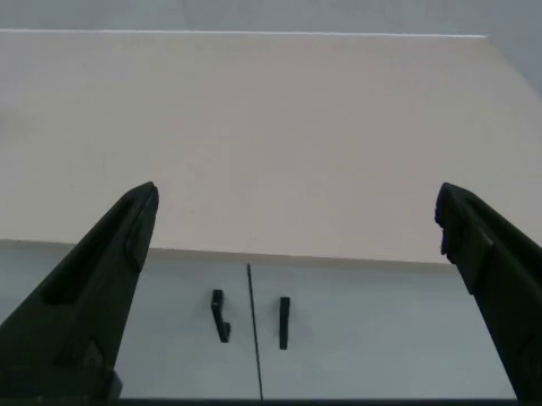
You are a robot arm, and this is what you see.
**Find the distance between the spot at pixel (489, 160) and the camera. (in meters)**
0.449 meters.

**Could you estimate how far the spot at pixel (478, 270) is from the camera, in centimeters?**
9.6 centimeters.

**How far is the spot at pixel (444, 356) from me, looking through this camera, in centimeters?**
51.5 centimeters.

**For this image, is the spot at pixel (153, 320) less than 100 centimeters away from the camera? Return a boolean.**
True

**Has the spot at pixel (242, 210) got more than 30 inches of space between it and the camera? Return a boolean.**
False

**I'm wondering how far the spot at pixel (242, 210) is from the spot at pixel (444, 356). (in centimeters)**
36.8 centimeters.

